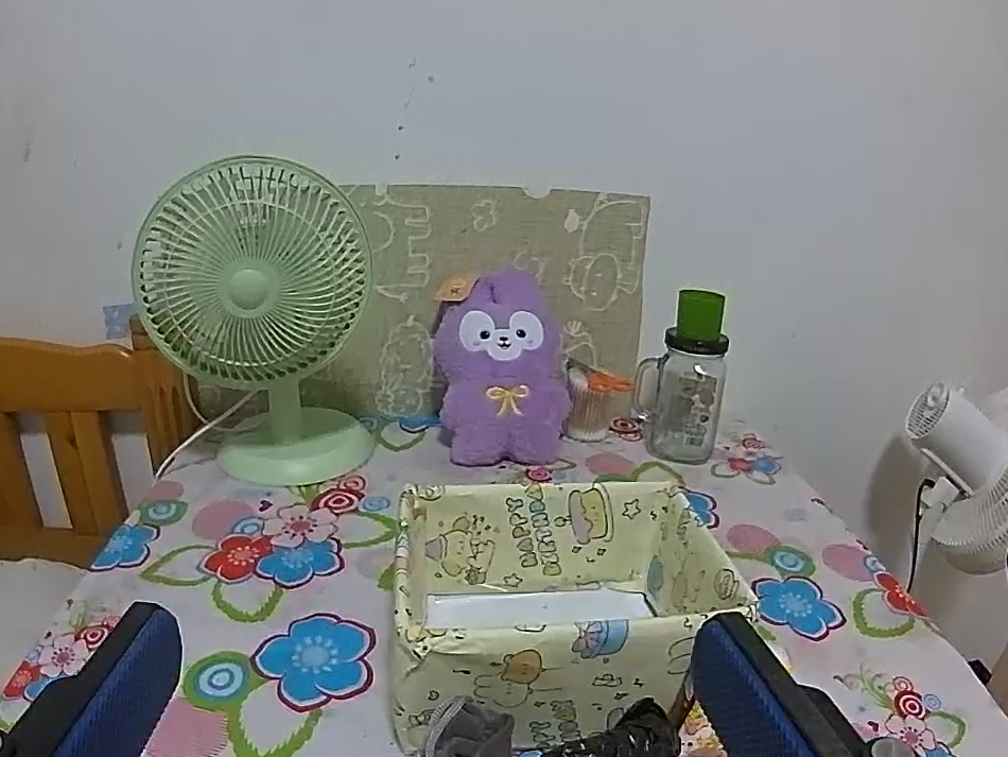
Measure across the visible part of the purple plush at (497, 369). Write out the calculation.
Actual size ≈ 12.8 cm
Endpoints: (445, 375), (562, 363)
Size in the image = √((562 − 445)² + (375 − 363)²) = 118 px
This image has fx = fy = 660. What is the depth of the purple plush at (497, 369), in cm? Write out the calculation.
Distance from the camera = focal length × actual size ÷ size in the image = 660 × 12.8 ÷ 118 = 71.6 cm
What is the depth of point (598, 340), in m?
0.788
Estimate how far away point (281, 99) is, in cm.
67.1
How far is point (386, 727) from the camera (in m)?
0.362
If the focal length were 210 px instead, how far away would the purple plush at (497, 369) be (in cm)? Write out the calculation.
Distance from the camera = focal length × actual size ÷ size in the image = 210 × 12.8 ÷ 118 = 22.8 cm
